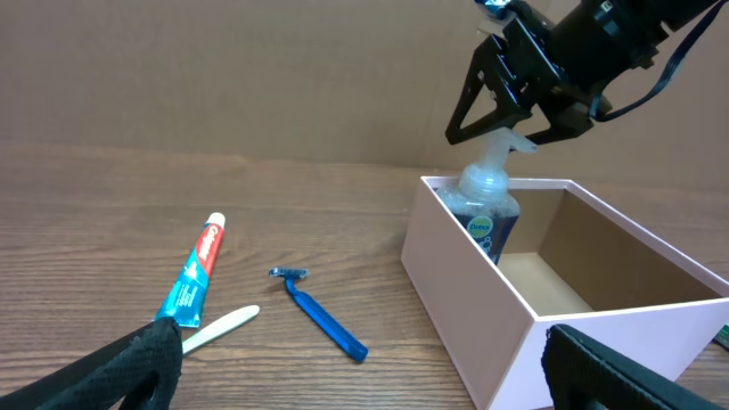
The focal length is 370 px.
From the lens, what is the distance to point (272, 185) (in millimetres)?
522

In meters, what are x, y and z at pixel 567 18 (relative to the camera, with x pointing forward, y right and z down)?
(0.257, 0.141, -0.131)

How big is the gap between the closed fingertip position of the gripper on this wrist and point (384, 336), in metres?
0.233

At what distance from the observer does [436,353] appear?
307 millimetres

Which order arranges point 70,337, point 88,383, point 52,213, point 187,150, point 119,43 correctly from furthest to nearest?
point 187,150
point 119,43
point 52,213
point 70,337
point 88,383

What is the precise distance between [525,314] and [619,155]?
644mm

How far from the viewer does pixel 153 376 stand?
3.26 inches

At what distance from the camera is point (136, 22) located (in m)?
0.476

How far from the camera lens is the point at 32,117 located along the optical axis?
1.698 ft

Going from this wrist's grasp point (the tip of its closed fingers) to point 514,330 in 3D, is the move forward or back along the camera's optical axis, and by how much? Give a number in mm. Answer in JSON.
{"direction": "forward", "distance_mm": 138}

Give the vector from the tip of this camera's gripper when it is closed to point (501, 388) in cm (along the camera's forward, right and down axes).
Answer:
(15.3, 9.2, 9.0)

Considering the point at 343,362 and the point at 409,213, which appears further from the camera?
the point at 409,213

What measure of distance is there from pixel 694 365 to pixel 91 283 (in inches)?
21.33

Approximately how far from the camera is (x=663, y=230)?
1.845 ft

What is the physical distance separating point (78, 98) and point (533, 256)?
0.649 metres

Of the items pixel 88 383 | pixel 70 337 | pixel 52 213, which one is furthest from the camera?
pixel 52 213

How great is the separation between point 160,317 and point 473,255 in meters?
0.245

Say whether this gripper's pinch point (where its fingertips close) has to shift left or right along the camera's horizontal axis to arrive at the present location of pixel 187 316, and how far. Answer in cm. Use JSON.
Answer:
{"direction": "left", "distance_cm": 14.1}

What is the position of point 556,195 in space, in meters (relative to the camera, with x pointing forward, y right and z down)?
(0.416, 0.215, -0.012)

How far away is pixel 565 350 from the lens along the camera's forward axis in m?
0.086

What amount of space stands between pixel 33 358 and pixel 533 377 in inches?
13.47

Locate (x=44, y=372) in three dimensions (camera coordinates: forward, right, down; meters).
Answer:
(0.245, -0.215, 0.111)

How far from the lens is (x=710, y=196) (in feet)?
2.383

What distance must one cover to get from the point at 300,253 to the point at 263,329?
10.8cm

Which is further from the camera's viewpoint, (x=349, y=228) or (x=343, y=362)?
(x=349, y=228)

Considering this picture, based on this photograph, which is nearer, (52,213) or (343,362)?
(343,362)

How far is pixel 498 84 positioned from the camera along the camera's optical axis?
269 mm
